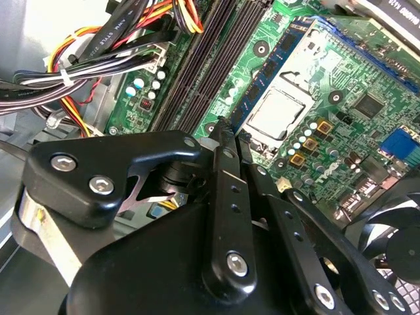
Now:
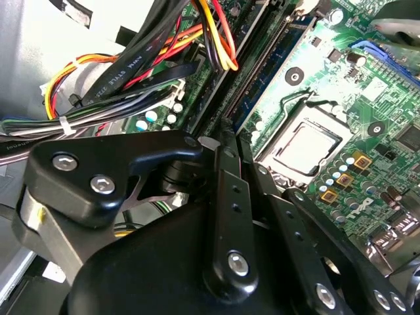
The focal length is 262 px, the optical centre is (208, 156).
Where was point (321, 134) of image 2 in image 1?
[287, 101]
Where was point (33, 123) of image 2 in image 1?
[39, 74]
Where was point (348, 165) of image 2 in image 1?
[312, 130]
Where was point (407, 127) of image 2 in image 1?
[362, 96]
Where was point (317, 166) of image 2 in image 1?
[285, 131]
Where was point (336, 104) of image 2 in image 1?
[298, 74]
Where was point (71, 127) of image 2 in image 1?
[69, 78]
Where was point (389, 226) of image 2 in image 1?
[354, 190]
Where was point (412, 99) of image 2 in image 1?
[364, 70]
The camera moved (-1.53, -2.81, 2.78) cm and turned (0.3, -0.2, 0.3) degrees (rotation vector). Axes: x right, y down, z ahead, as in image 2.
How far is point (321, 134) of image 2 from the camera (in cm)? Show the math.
In image 1: (287, 101)
Lens distortion: small
With the camera's turn undone = (287, 101) rotated by (-0.3, 0.2, -0.3) degrees = (288, 102)
Parallax in x = 288 - 321 = -33 px
Pixels from centre = 288 - 208 = 80 px
Depth = (focal length * move right - pixels from centre * move ahead) / parallax = (262 * (-1.53) - 80 * 2.78) / (-33) = (-400.86 - 222.4) / (-33) = -623.26 / (-33) = 18.9 cm
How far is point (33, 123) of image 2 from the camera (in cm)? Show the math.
In image 1: (39, 74)
Lens distortion: small
With the camera's turn undone = (39, 74) rotated by (-0.3, 0.2, -0.3) degrees = (40, 77)
Parallax in y = 77 - 123 = -46 px
Pixels from centre = 77 - 156 = -79 px
Depth = (focal length * move down - pixels from centre * move ahead) / parallax = (262 * (-2.81) - (-79) * 2.78) / (-46) = (-736.22 - (-219.62)) / (-46) = -516.6 / (-46) = 11.2 cm
